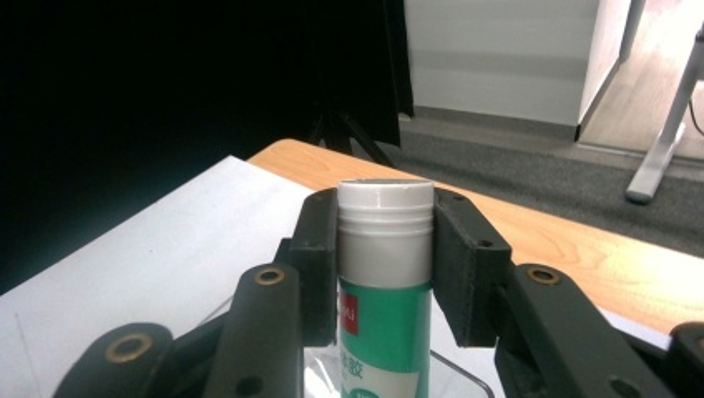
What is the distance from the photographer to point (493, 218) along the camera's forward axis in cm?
35.1

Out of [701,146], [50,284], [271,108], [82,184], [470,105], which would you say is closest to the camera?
[50,284]

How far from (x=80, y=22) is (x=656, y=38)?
2.771 meters

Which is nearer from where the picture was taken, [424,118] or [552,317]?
[552,317]

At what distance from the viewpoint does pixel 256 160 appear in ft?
1.814

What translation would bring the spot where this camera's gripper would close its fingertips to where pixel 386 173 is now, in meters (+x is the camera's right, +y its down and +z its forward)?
(0.035, -0.039, 0.346)

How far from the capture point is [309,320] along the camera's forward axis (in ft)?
0.248

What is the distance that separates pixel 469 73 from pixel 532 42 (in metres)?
0.302

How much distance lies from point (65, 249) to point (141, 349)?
93.3cm

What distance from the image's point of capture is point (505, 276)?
7.3 centimetres

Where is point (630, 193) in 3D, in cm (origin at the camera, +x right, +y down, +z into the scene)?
(88.3, -1.7, 113.4)

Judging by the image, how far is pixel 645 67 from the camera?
1864 millimetres

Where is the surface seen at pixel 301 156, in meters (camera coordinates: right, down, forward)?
(-0.074, -0.062, 0.537)

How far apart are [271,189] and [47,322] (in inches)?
10.01

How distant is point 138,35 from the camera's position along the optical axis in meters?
0.789

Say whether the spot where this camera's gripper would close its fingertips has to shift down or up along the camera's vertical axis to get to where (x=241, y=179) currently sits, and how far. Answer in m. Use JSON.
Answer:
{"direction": "up", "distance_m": 0.031}

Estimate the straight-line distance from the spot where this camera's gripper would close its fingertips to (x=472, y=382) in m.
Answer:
0.176

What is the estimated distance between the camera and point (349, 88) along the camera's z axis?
4.688 ft

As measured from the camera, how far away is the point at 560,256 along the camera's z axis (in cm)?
30.1

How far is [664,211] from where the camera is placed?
43.44 inches

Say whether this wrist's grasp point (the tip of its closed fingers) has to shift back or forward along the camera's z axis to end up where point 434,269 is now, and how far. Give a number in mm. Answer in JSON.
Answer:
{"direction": "back", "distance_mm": 20}

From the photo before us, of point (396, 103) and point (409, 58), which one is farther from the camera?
point (409, 58)

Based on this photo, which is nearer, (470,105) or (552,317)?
(552,317)

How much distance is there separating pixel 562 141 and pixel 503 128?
0.816 ft

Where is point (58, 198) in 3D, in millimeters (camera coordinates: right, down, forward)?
(-610, -1, 747)

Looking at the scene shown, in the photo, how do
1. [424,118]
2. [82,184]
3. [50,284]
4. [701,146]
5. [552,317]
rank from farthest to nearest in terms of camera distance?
[424,118], [701,146], [82,184], [50,284], [552,317]

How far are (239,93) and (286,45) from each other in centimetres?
24.0
